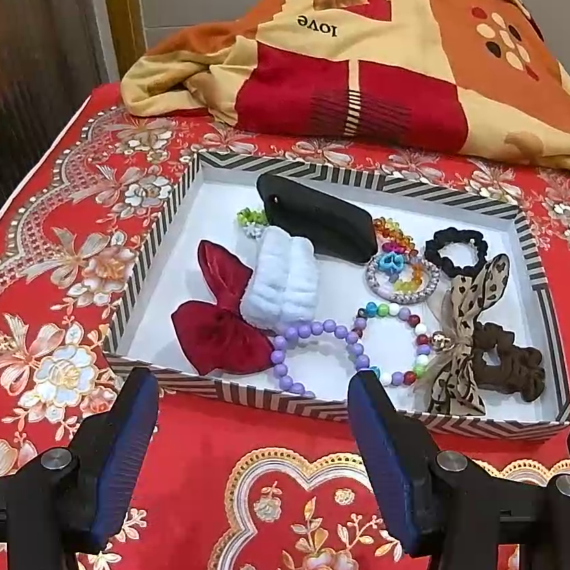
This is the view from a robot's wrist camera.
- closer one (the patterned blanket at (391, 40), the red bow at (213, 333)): red bow
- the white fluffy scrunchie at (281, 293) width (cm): 4.5
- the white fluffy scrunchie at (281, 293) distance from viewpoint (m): 0.280
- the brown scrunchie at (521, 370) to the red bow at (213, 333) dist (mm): 225
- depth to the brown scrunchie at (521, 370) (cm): 26.0
